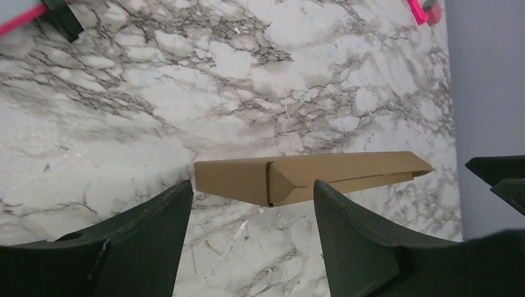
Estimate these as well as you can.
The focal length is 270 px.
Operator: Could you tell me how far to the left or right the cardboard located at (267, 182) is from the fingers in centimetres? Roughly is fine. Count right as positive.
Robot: 1
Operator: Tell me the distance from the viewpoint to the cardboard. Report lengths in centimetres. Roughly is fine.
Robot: 18
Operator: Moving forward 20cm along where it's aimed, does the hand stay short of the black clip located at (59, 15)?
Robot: No.
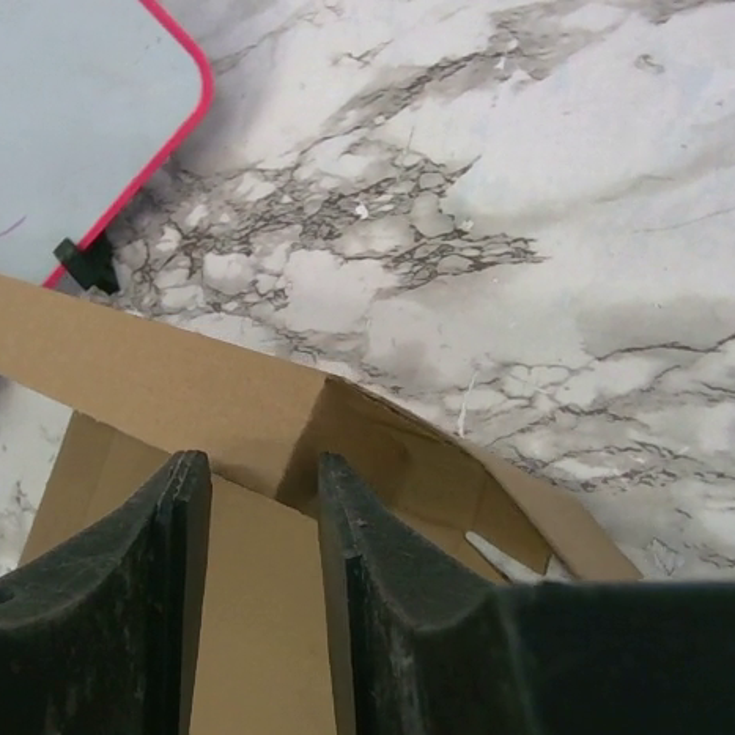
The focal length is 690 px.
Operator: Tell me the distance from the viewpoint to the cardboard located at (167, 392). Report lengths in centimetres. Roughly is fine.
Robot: 17
